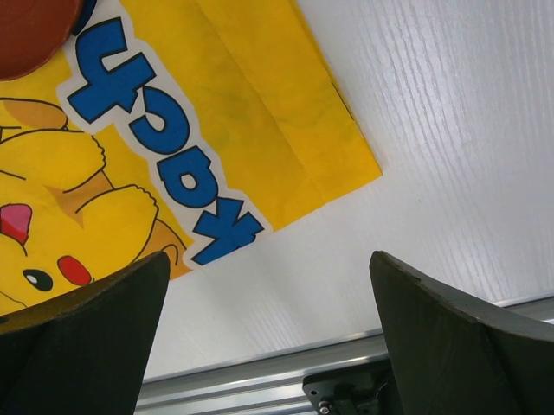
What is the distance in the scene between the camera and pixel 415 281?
0.106m

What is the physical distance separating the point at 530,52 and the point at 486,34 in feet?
0.089

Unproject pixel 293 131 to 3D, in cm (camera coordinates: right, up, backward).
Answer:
(1.1, 5.2, -22.6)

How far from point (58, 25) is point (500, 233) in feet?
1.075

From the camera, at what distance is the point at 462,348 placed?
0.256ft

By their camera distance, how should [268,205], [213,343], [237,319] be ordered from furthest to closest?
[213,343] > [237,319] > [268,205]

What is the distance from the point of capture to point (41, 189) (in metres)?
0.273

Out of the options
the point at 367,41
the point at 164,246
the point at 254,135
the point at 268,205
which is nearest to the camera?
the point at 367,41

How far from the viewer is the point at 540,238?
9.49 inches

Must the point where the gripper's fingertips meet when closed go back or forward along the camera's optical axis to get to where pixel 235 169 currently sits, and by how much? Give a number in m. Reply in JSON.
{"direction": "forward", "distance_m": 0.095}

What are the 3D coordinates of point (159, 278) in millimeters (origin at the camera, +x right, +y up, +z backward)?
(-47, -28, -136)

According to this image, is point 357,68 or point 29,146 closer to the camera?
point 357,68

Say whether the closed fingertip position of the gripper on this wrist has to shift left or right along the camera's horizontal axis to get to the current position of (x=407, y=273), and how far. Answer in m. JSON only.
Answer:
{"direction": "right", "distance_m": 0.048}

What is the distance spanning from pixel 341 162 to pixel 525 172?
0.120 metres

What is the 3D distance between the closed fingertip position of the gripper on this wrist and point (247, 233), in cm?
12.2

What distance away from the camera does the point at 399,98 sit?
208 millimetres

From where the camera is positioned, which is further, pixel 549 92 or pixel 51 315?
pixel 549 92

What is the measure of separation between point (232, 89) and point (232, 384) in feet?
1.003

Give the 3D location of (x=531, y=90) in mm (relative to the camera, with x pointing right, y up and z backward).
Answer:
(150, 71, -198)

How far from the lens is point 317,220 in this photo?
0.843 ft

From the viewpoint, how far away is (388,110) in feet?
0.698

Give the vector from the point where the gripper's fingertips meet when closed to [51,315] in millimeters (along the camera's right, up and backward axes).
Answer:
(-49, -4, 71)

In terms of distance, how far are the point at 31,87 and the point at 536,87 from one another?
12.83 inches

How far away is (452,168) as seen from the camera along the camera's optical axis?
22.5 centimetres

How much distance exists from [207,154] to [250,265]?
0.101 metres

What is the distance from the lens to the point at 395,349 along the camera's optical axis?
0.120m

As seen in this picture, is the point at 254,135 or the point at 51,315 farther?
the point at 254,135
